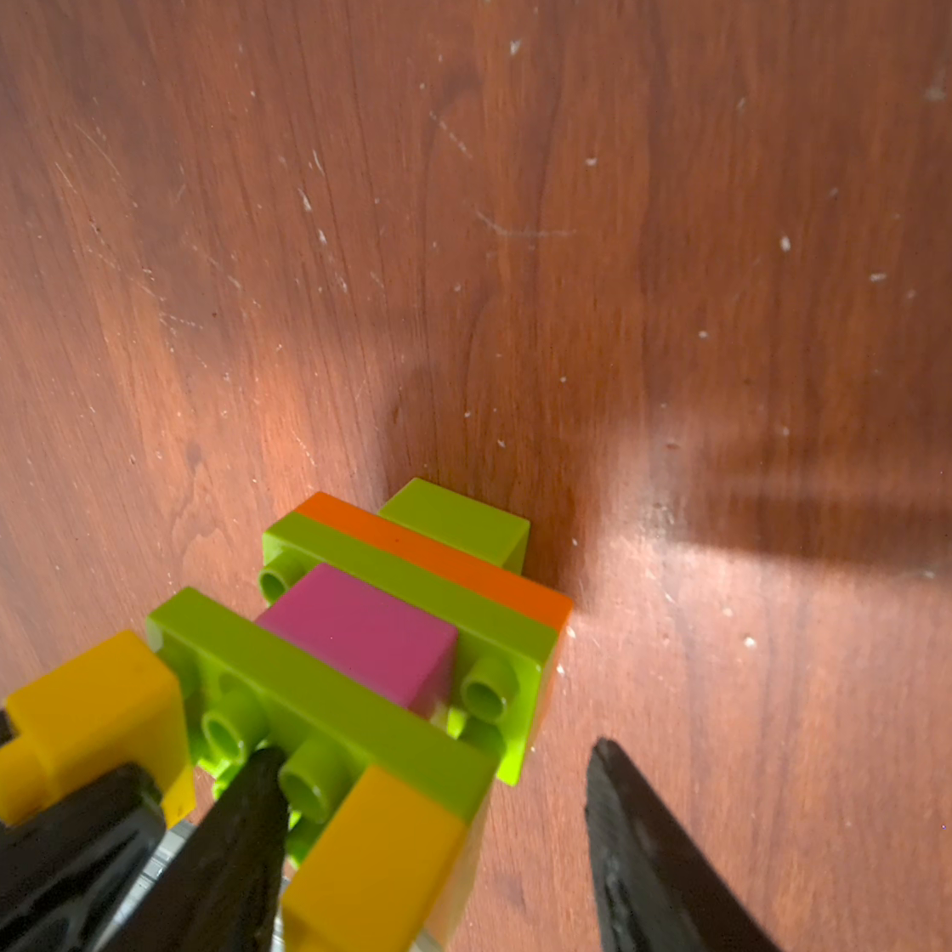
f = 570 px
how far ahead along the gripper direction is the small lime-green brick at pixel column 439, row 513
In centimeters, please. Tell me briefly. I'd say 5.0 centimeters.
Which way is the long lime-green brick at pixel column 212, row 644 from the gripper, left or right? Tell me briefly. My answer: left.
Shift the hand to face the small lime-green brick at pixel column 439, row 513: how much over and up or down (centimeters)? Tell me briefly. About 0.2 centimeters to the left and 1.7 centimeters up.
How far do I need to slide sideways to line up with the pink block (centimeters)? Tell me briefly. Something like 1.0 centimeters to the left.
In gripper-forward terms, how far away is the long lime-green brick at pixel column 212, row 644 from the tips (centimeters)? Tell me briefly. That'd be 0.7 centimeters.
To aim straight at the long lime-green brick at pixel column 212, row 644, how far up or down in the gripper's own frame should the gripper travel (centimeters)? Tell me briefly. Approximately 2.1 centimeters up.
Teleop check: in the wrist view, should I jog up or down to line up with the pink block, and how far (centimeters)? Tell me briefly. Nudge it 1.8 centimeters up.
